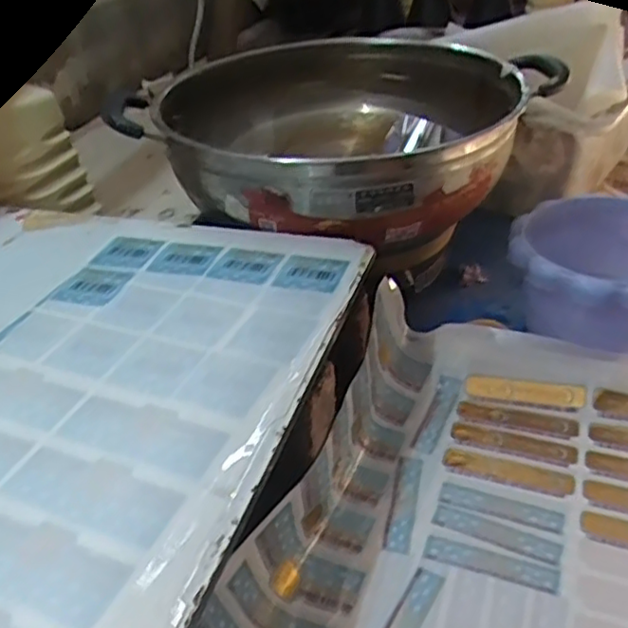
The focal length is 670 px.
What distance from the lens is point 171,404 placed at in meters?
0.380

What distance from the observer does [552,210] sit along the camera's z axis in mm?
576

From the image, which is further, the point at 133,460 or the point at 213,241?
the point at 213,241

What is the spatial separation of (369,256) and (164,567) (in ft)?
0.870

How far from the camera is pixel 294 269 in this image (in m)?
0.478

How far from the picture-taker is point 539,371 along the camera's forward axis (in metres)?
0.558

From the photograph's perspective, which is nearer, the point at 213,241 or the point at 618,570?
the point at 618,570

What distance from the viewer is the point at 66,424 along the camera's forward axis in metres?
0.378

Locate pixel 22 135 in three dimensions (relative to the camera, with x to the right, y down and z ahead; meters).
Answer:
(-0.265, -0.163, 0.607)

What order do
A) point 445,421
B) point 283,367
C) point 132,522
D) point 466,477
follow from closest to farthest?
point 132,522
point 283,367
point 466,477
point 445,421

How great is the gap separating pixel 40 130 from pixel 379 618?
50.1cm

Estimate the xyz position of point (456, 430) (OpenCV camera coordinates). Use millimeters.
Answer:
(115, 93, 535)

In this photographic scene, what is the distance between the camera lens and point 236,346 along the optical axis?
41.4cm

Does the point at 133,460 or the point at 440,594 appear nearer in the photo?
the point at 133,460

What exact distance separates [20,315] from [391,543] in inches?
11.88

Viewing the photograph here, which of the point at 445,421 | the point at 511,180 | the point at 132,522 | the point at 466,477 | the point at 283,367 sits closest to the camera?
the point at 132,522

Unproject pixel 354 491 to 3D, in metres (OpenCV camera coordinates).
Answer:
(0.030, 0.130, 0.488)

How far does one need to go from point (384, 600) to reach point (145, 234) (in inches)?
13.02

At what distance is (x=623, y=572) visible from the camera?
0.424 metres

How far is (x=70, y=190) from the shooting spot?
2.142 ft

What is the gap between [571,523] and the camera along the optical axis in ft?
1.493

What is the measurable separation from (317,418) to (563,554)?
0.188 m

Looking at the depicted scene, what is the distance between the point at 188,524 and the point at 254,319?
0.510 feet
